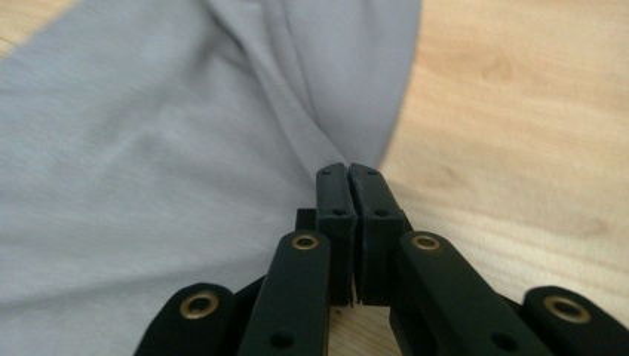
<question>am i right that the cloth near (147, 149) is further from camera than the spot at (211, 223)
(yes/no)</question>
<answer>Yes</answer>
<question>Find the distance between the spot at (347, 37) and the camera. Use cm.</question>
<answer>14.9 centimeters</answer>
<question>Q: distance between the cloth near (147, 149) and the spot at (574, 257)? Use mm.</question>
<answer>157 millimeters</answer>
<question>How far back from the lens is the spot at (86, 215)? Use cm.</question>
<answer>11.1 centimeters</answer>
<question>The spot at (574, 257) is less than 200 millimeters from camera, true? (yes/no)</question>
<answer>Yes</answer>
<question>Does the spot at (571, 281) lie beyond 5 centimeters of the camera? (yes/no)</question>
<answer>Yes</answer>
